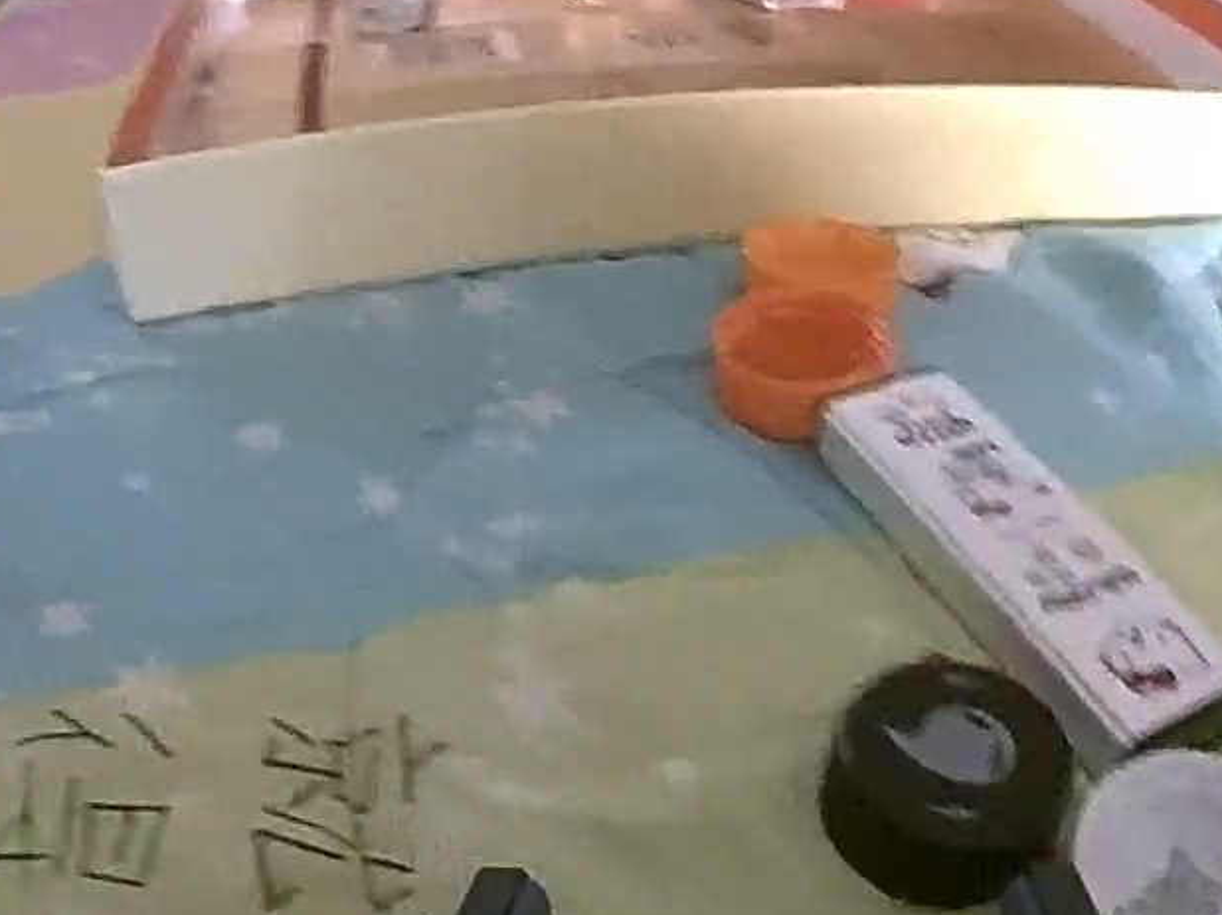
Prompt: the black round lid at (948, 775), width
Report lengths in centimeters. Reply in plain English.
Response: In reality, the black round lid at (948, 775) is 2.8 cm wide.

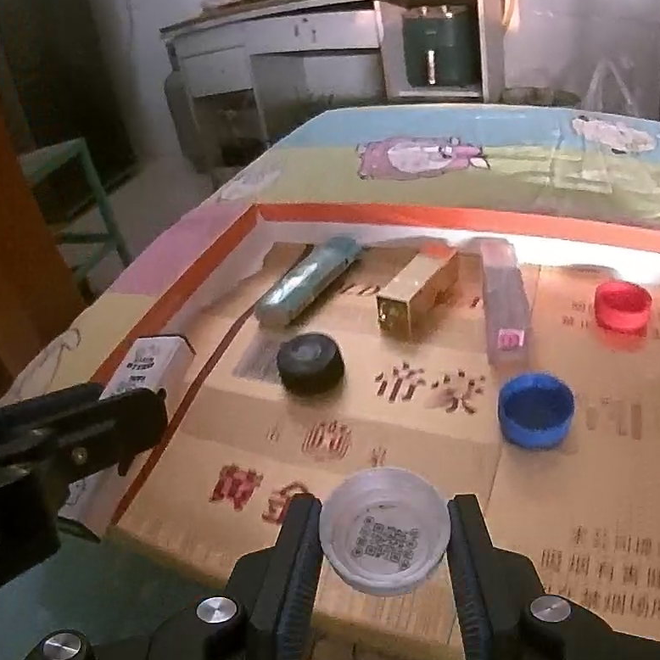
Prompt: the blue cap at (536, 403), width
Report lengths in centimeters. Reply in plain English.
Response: In reality, the blue cap at (536, 403) is 3.0 cm wide.

